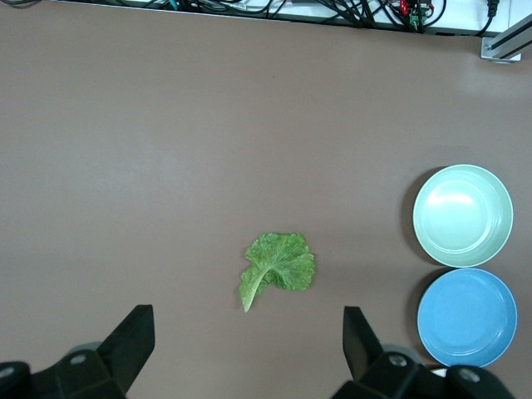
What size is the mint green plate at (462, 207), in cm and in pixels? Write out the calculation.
Physical size ≈ 19.7 cm
Opposite edges: (463, 165), (463, 267)
Size in pixels = 267 - 165 = 102 px
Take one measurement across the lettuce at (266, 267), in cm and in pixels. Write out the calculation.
Physical size ≈ 14.0 cm
Opposite edges: (241, 277), (309, 251)
Size in pixels = √((309 - 241)² + (277 - 251)²) = 73 px
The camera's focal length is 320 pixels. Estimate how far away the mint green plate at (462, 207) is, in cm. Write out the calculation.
Distance from the camera = focal length · physical size / size in pixels = 320 · 19.7 / 102 = 61.8 cm
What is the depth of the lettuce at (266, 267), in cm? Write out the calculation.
Distance from the camera = focal length · physical size / size in pixels = 320 · 14.0 / 73 = 61.4 cm
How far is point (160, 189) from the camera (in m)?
0.611
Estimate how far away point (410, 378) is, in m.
0.096
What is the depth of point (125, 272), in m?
0.609
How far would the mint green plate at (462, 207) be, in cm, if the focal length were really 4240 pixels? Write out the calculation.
Distance from the camera = focal length · physical size / size in pixels = 4240 · 19.7 / 102 = 818.9 cm
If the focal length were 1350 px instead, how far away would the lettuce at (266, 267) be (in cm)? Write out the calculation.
Distance from the camera = focal length · physical size / size in pixels = 1350 · 14.0 / 73 = 258.9 cm
